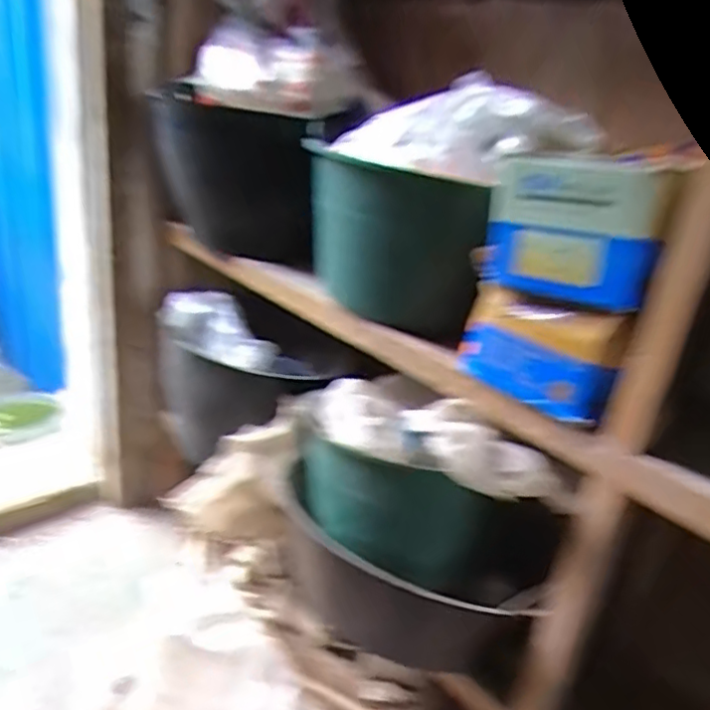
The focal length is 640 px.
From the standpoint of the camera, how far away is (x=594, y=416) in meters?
0.499

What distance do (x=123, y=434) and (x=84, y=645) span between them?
39.3 cm

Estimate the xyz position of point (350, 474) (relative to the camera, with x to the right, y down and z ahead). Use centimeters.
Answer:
(-0.5, 12.3, 65.7)

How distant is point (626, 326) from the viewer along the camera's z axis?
0.466m

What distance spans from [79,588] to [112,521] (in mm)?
139

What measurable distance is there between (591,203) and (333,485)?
37.8 centimetres

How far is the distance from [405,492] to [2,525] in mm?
810

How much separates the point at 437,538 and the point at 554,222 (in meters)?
0.328

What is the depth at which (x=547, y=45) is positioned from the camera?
628 millimetres

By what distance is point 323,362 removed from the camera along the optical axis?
106.4 cm

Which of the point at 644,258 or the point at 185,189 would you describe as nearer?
the point at 644,258

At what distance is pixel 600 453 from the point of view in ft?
1.675

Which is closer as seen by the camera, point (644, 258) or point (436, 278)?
point (644, 258)

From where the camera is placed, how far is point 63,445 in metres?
1.821

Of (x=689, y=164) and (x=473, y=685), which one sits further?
(x=473, y=685)

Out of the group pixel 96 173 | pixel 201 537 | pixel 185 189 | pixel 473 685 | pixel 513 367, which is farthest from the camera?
pixel 201 537

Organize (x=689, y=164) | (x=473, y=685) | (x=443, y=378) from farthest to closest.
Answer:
(x=473, y=685) → (x=443, y=378) → (x=689, y=164)

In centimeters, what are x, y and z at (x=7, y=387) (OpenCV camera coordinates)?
(-121.4, 11.3, 223.0)

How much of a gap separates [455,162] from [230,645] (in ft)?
1.935

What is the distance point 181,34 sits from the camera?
2.738 ft

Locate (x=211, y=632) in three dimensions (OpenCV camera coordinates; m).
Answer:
(-0.170, 0.329, 0.755)

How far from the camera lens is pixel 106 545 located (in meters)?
1.097

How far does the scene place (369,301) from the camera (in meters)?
0.717
